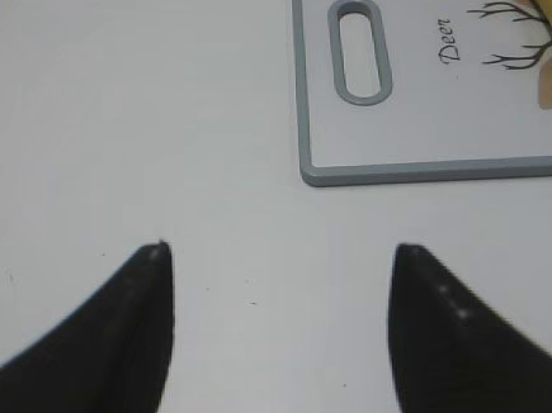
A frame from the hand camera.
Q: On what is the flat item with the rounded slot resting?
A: It is resting on a plain white surface.
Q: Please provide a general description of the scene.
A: A light-coloured board with a grey border and a slot-shaped handle opening lies at the upper right of a plain white surface. The board bears the word "Deer" and a partly visible drawing with dark antlers. Two dark, blurred gripper fingers extend into the view from the bottom corners.
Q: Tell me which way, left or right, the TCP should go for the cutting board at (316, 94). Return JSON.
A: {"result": "right"}
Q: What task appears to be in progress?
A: Possibly approaching the board to grasp it.
